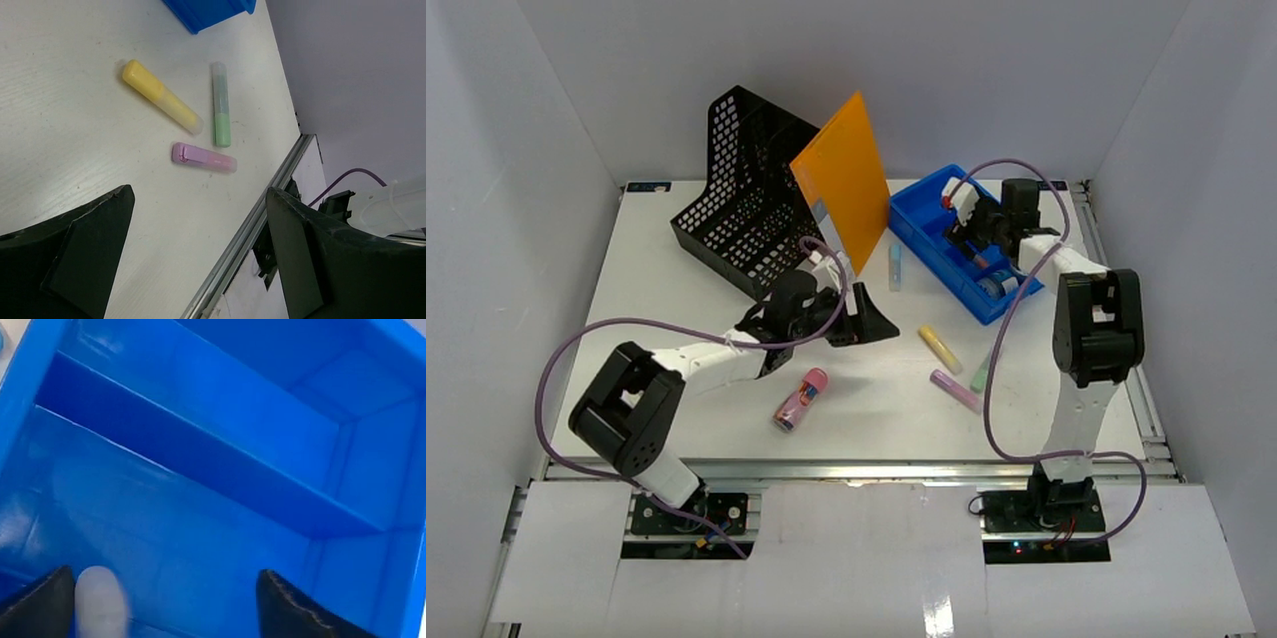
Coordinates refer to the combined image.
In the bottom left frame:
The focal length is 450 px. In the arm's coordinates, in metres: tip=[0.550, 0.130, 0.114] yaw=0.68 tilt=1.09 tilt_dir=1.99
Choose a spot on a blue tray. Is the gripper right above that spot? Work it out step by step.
Blue tray: pixel (5, 454)
Going straight down, the gripper lands at: (111, 582)
Offset right in the picture ≈ -0.052 m
Offset up in the picture ≈ 0.037 m
Picture right, in the arm's axes = (cos(yaw), sin(yaw)) = (cos(0.68), sin(0.68)) = (0.778, 0.629)
Picture up, in the arm's axes = (-sin(yaw), cos(yaw)) = (-0.629, 0.778)
Move = offset right × picture right + offset up × picture up = -0.052 × (0.778, 0.629) + 0.037 × (-0.629, 0.778) = (-0.064, -0.004) m
Target = tip + move = (0.550, 0.130) + (-0.064, -0.004) = (0.486, 0.126) m
Length of the move = √((-0.064)² + (-0.004)²) = 0.064 m
Lined up (within 0.02 m)? 0.064 ≥ 0.02, so no
